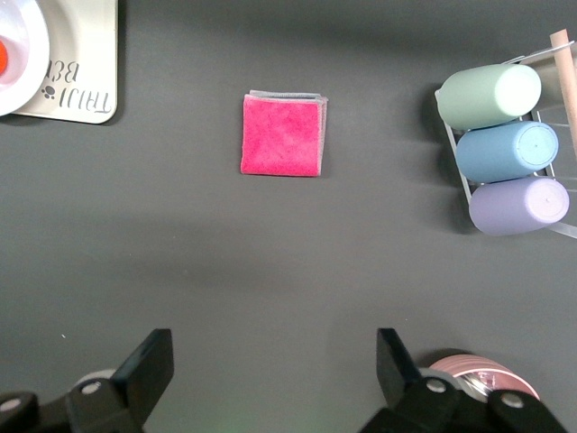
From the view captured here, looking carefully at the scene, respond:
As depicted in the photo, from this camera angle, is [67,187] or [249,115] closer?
[249,115]

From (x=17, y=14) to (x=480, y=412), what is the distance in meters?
0.691

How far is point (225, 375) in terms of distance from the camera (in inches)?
24.64

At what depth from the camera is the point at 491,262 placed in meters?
0.572

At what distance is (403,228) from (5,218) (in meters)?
0.656

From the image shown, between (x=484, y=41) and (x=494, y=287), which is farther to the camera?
(x=494, y=287)

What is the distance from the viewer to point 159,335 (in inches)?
5.52

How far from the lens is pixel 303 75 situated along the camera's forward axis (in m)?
0.517

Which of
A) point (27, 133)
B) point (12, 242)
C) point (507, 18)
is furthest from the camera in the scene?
point (12, 242)

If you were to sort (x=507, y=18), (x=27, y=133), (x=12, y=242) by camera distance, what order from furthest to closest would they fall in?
1. (x=12, y=242)
2. (x=27, y=133)
3. (x=507, y=18)

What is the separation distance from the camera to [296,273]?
22.97 inches

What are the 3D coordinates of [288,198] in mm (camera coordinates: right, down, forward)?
(-5, -30, 557)

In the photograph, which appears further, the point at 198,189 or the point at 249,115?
the point at 198,189

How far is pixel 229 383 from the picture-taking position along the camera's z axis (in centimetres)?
62.9

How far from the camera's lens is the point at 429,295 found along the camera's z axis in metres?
0.587

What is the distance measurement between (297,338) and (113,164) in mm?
421

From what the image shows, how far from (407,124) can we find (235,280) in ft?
1.219

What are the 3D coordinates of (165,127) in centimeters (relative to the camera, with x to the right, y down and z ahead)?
(-19.5, -13.9, 53.8)

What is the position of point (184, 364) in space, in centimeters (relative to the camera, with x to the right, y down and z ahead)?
(-19.2, 26.4, 62.3)

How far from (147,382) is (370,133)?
18.96 inches

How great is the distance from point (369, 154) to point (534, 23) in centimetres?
29.4

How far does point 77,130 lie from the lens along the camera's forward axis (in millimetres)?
542

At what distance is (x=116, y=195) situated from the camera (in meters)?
0.562
